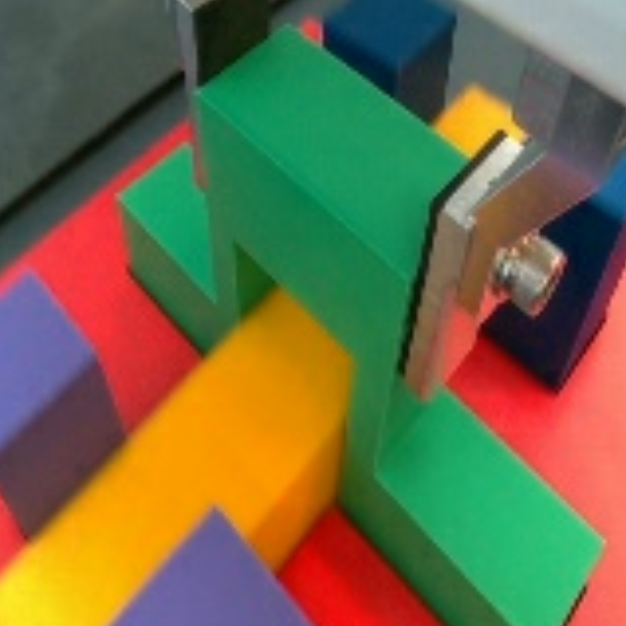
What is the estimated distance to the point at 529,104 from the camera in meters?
0.100

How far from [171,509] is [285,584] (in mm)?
40

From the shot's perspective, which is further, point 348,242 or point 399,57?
point 399,57

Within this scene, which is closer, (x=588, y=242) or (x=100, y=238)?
(x=588, y=242)

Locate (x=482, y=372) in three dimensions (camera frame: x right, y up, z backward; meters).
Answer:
(0.053, -0.014, -0.198)

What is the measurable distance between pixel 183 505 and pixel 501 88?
0.287 m

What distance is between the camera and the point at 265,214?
0.474ft

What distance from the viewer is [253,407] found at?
15.7cm

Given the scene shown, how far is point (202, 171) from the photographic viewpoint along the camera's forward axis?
15.9 centimetres

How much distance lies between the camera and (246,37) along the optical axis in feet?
0.497

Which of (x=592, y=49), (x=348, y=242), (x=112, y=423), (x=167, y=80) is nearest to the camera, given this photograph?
(x=592, y=49)

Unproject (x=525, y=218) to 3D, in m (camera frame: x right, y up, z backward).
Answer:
(0.036, 0.012, -0.106)

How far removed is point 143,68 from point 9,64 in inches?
2.77

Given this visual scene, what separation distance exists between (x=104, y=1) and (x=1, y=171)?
0.090 meters

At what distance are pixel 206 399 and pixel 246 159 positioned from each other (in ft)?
0.156

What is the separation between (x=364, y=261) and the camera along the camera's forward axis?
124 millimetres

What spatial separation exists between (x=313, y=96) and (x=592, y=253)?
78mm

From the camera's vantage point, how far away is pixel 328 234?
0.423ft

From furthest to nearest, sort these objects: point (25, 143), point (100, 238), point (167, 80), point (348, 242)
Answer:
1. point (167, 80)
2. point (25, 143)
3. point (100, 238)
4. point (348, 242)

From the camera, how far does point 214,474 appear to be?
147 mm

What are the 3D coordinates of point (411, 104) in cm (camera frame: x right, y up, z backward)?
(3.1, 4.9, -20.1)

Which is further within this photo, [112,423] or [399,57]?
[399,57]

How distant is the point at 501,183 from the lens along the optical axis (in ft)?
0.346
